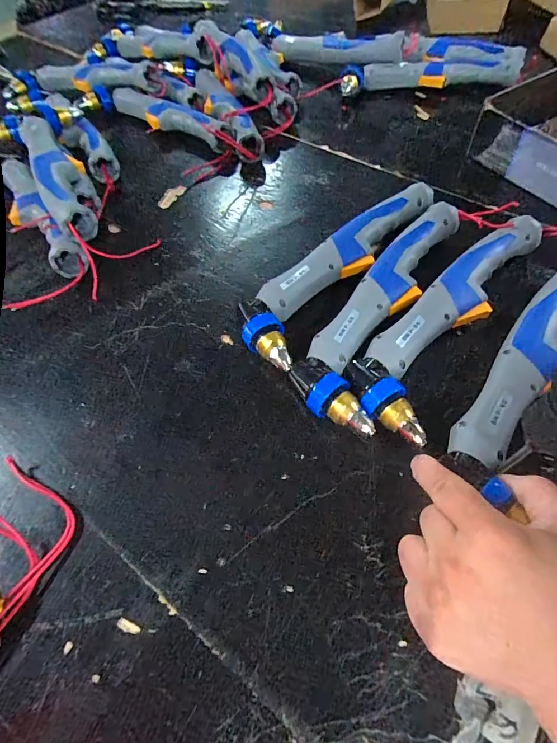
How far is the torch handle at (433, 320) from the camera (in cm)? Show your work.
Edge pixels: (528, 215), (402, 437)
True size ~ 22.8 cm
Size in the image = sqrt((528 - 402)**2 + (437 - 215)**2) = 255 px
Focal length ~ 380 px
Depth = focal length * true size / size in the image = 380 * 22.8 / 255 = 34.0 cm
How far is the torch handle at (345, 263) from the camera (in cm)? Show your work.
Edge pixels: (420, 182), (266, 361)
True size ~ 23.6 cm
Size in the image = sqrt((420 - 266)**2 + (361 - 182)**2) = 236 px
Depth = focal length * true size / size in the image = 380 * 23.6 / 236 = 38.0 cm
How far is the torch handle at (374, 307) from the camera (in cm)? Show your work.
Edge pixels: (443, 202), (351, 428)
True size ~ 22.8 cm
Size in the image = sqrt((443 - 351)**2 + (428 - 202)**2) = 244 px
Depth = focal length * true size / size in the image = 380 * 22.8 / 244 = 35.5 cm
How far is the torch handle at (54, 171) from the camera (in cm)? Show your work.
Edge pixels: (20, 122), (95, 236)
True size ~ 16.2 cm
Size in the image = sqrt((95 - 20)**2 + (236 - 122)**2) = 136 px
Depth = focal length * true size / size in the image = 380 * 16.2 / 136 = 45.3 cm
